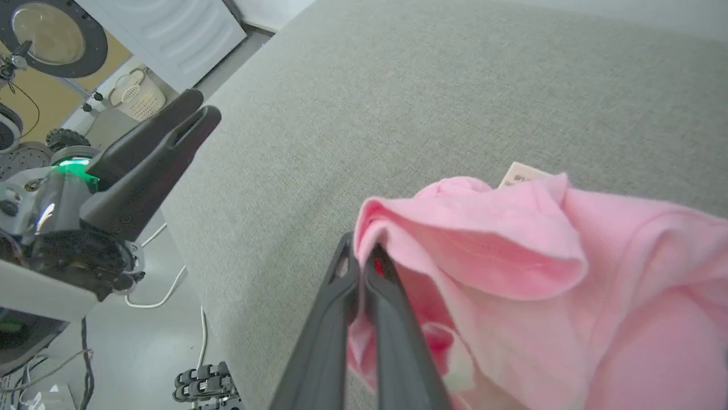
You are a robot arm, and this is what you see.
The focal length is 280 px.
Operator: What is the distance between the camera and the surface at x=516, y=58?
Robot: Approx. 25.4 cm.
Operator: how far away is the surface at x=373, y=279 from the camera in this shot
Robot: Approx. 7.9 cm.
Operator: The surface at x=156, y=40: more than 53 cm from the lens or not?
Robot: Yes.
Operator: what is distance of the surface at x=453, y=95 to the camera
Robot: Approx. 25.3 cm.
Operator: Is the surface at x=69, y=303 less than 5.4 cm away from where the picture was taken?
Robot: No.
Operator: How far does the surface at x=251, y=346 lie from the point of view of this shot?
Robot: Approx. 22.8 cm.
